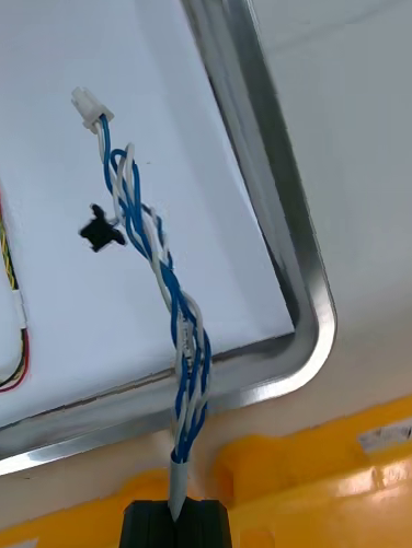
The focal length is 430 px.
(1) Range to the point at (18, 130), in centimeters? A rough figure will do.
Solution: 23 cm
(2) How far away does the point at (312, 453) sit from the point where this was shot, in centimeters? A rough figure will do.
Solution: 24 cm
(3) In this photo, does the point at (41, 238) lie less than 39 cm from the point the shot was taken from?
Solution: Yes
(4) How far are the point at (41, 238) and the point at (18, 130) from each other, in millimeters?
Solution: 58 mm
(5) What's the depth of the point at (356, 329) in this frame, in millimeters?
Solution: 261 mm
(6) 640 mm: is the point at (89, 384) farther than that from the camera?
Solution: No
